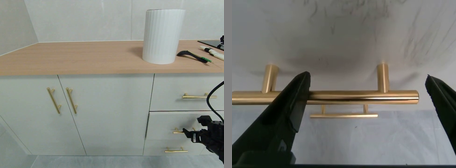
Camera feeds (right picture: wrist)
[INFO] depth diff the spot at (x=251, y=78) - the spot at (x=384, y=41) (mm): 58
[INFO] depth diff the spot at (x=342, y=158) - the spot at (x=294, y=41) (mm): 372
[INFO] depth diff the spot at (x=366, y=149) - the spot at (x=272, y=77) (mm): 338
